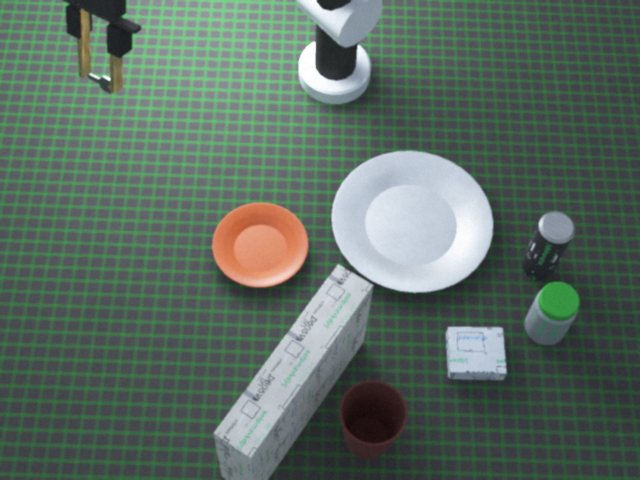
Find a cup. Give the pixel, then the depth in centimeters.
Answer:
[372, 418], 151.2 centimeters

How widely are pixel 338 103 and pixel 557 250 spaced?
1.524 feet

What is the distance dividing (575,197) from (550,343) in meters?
0.271

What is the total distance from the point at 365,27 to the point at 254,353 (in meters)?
0.535

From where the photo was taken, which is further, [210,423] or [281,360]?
[210,423]

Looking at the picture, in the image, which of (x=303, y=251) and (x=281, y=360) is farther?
(x=303, y=251)

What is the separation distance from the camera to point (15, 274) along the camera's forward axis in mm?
1606

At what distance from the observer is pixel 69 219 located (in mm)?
1654

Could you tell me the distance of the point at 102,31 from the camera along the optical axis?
1830mm

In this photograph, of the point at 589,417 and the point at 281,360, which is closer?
the point at 281,360

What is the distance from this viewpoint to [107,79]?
1.339 meters

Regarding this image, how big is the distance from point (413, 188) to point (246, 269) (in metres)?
0.305

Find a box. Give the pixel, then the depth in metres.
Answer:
(294,379), 1.331 metres

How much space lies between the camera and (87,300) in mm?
1590

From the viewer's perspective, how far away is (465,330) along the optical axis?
1.555 m

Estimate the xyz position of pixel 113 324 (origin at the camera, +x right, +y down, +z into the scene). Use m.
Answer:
(-0.310, 0.127, 1.573)

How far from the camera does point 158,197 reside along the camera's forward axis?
167.8cm

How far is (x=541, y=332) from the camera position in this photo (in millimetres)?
1540

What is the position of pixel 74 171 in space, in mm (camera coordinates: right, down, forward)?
(-397, -111, 1696)
